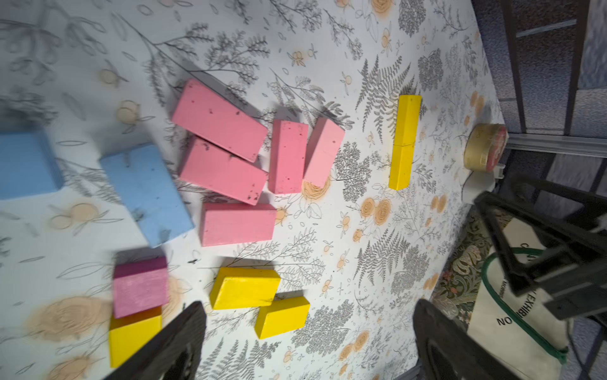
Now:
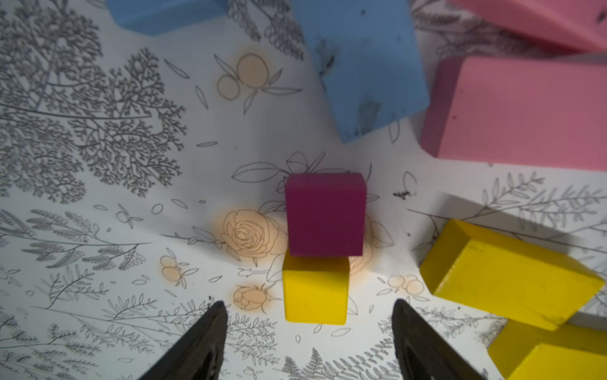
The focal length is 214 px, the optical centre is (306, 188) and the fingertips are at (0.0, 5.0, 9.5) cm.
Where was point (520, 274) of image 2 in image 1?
[249, 285]
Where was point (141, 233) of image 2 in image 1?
out of view
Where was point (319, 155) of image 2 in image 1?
[137, 251]
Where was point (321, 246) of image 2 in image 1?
[140, 304]
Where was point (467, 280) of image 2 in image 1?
[228, 296]
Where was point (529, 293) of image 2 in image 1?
[255, 292]
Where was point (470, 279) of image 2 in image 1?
[229, 295]
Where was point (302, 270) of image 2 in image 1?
[125, 325]
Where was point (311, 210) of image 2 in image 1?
[131, 285]
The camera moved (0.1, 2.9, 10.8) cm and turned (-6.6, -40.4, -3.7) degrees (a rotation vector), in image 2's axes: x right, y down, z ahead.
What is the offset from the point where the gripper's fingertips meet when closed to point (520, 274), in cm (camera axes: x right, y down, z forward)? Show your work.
In image 1: (249, 285)
Lens distortion: small
Corrected for the turn = (249, 285) rotated by (6.6, 40.4, 3.7) degrees = (401, 262)
Disparity in x = 401 - 520 = -119 px
Pixels from centre = 401 - 306 = 95 px
Depth = (focal length * move right - pixels from centre * move ahead) / disparity = (214 * 0.1 - 95 * 10.8) / (-119) = (21.4 - 1026) / (-119) = -1004.6 / (-119) = 8.4 cm
Right of the camera: about 8.5 cm
Down from the camera: about 3.2 cm
Offset = (right, down, depth) - fingertips = (8.5, 3.2, 8.4) - (0.0, 5.0, 9.5) = (8.5, -1.8, -1.1) cm
Between the fingers? no
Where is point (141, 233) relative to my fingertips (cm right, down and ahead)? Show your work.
In image 1: out of view, so can't triangulate
Depth: about 10.9 cm
Right of the camera = (x - centre x) * depth / focal length = (141 - 306) * 10.9 / 214 = -8.4 cm
Down from the camera = (y - centre y) * depth / focal length = (233 - 188) * 10.9 / 214 = 2.3 cm
Offset = (right, down, depth) - fingertips = (-8.4, 2.3, 10.9) - (0.0, 5.0, 9.5) = (-8.4, -2.7, 1.4) cm
Between the fingers? no
